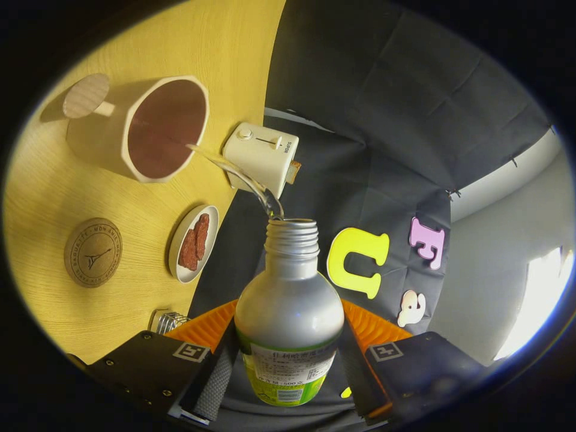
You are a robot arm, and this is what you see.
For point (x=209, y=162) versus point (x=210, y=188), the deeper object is point (x=210, y=188).
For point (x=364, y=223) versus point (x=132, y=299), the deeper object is point (x=364, y=223).
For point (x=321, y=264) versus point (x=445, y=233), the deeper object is point (x=445, y=233).
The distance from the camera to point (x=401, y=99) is 24.9 inches.
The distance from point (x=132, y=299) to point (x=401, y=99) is 45.9 inches.
